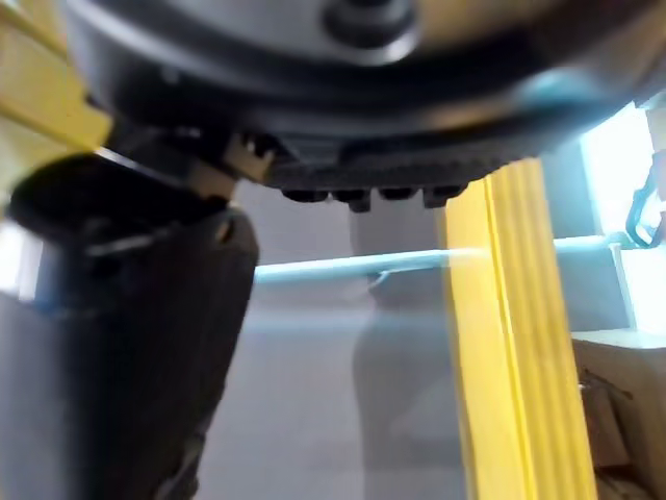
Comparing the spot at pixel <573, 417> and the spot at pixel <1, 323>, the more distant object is the spot at pixel <573, 417>.
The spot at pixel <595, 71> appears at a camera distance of 5 cm.
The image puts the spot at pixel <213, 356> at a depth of 7 cm.
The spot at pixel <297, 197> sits 10 cm from the camera.
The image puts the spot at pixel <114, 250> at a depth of 4 cm.
